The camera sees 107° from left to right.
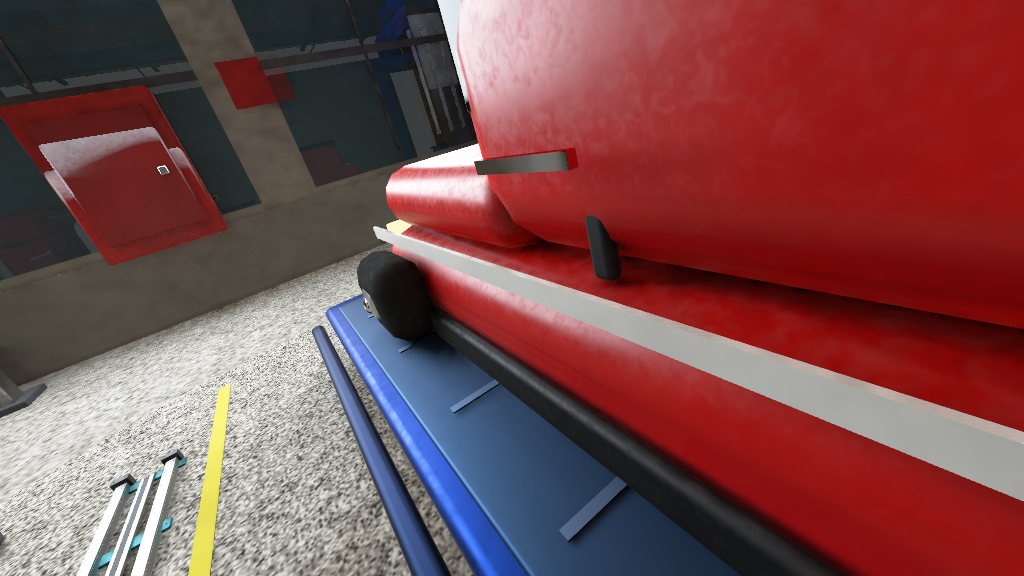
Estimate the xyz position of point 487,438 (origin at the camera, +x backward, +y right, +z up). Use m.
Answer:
(-1.098, -0.070, -0.432)

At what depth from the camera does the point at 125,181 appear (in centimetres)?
349.5

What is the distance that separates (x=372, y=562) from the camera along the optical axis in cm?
120.5

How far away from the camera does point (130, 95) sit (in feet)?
11.260

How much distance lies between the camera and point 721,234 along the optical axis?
23.87 inches

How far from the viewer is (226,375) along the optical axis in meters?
2.715

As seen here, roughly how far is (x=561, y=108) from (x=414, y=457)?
1.014 meters

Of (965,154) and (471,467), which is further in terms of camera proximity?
(471,467)

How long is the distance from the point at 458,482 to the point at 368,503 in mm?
632

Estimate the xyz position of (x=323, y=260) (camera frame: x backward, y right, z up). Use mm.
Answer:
(-4883, -2407, 351)

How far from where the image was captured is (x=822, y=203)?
0.466m

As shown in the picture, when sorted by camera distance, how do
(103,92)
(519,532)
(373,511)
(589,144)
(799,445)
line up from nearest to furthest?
(799,445) < (589,144) < (519,532) < (373,511) < (103,92)

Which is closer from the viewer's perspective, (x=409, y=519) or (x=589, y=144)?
(x=589, y=144)

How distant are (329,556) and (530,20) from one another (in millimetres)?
1618

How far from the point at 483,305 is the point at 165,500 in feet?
5.556

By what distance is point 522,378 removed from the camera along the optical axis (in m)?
1.120

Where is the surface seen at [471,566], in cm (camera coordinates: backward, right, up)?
(-83.3, -8.8, -60.7)

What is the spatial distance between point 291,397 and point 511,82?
2182 mm

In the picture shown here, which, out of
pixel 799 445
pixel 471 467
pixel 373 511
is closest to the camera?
pixel 799 445

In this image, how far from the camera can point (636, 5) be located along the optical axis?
54.4cm

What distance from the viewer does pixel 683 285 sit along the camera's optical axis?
2.597 ft

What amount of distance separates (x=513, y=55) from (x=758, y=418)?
0.797m

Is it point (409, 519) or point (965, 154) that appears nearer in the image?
point (965, 154)
